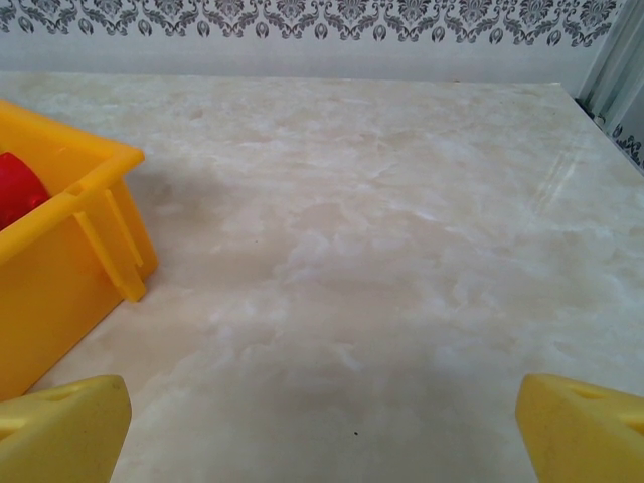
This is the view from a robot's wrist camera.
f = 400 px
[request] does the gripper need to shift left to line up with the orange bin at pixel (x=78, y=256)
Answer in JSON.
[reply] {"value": true}
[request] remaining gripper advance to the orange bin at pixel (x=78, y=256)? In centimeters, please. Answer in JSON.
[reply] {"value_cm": 8.7}
